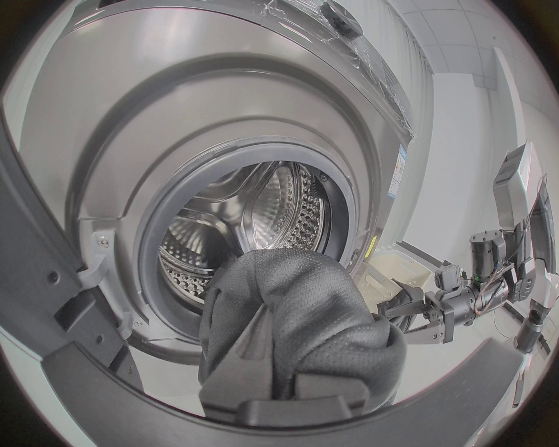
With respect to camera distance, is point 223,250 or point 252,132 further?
point 223,250

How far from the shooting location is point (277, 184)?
491 millimetres

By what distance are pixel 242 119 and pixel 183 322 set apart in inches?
9.35

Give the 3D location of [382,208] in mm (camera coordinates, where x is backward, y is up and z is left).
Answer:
(-277, 30, -215)

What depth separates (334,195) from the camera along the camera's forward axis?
224 mm

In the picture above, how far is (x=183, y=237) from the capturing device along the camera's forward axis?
398 mm

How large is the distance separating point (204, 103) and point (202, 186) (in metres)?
0.07

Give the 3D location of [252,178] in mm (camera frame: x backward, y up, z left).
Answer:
(-420, 127, 76)

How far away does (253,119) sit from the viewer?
0.370 feet

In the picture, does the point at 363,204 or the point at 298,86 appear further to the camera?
the point at 363,204

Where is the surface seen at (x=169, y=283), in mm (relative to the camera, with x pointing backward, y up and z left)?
(-183, -89, 161)

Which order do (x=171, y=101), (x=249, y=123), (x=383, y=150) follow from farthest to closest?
(x=383, y=150)
(x=249, y=123)
(x=171, y=101)

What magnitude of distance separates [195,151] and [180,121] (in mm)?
26

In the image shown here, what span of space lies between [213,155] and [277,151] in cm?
5.7

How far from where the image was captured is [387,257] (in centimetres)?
66.4

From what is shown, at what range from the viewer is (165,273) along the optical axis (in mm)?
184

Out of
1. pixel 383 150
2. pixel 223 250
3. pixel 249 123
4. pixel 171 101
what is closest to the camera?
pixel 171 101

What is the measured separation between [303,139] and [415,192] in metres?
2.33

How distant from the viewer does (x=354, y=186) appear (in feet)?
0.70

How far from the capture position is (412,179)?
1.38 m

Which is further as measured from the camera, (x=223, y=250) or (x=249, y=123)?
(x=223, y=250)

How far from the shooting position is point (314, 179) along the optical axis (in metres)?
0.24

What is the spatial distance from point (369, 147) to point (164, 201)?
0.26 metres
